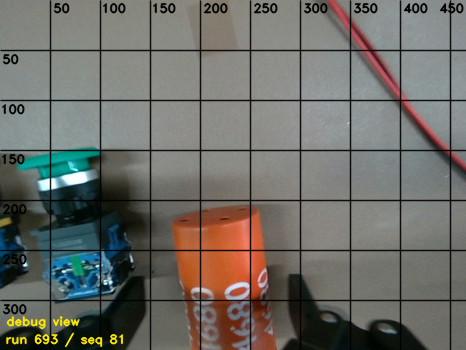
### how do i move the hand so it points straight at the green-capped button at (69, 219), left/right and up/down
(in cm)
Left: 7.7 centimeters; up: 4.2 centimeters.

